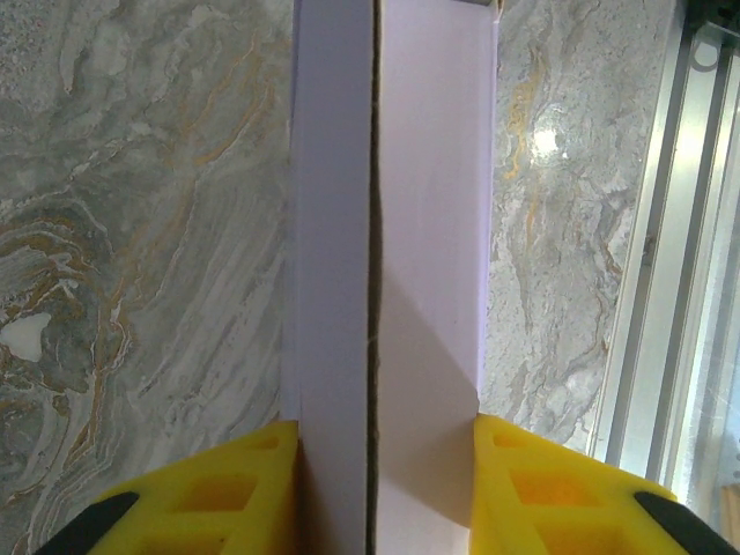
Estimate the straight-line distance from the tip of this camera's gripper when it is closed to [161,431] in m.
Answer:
0.157

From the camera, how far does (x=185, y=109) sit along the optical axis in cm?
21.1

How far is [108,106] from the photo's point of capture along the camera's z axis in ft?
0.669

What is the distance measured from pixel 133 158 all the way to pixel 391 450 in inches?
7.55

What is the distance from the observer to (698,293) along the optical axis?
27.6cm

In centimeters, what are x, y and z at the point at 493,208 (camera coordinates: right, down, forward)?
(6.4, -3.8, 24.6)

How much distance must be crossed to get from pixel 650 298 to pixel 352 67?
262 millimetres

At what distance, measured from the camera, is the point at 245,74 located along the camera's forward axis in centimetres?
21.7

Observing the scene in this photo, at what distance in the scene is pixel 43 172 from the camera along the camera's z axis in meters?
0.198

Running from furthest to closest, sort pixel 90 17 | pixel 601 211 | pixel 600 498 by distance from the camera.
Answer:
pixel 601 211, pixel 90 17, pixel 600 498

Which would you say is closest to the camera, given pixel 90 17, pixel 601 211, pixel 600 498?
pixel 600 498

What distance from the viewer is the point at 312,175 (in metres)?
0.078

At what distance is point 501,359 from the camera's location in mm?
246

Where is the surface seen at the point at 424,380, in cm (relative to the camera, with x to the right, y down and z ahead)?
(0.9, 1.8, 7.9)

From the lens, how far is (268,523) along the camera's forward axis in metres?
0.061

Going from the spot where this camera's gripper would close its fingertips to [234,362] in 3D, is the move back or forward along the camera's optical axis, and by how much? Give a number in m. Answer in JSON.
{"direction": "forward", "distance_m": 0.123}

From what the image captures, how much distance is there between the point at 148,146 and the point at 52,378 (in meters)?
0.112

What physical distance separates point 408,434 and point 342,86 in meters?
0.059

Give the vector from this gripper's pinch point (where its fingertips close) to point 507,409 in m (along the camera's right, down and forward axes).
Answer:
(0.070, 0.037, 0.154)

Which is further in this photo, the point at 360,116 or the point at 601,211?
the point at 601,211

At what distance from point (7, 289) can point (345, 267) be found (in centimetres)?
19.6

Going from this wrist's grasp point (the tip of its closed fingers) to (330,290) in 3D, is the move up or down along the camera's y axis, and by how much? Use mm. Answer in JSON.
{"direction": "up", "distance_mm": 33}

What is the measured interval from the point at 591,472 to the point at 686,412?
26.3cm

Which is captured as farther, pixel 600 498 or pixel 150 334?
pixel 150 334

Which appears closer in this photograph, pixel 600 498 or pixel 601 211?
pixel 600 498

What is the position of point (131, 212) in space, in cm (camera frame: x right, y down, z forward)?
(-11.2, -3.0, 20.6)

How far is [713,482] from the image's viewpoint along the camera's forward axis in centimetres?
27.8
